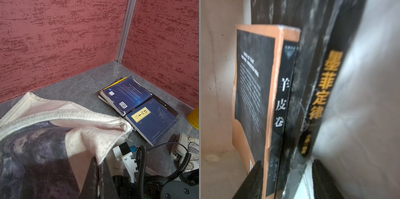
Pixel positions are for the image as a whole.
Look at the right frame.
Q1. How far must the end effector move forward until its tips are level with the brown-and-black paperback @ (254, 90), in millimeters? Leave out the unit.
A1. 28

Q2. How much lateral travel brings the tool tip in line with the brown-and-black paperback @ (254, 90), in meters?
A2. 0.026 left

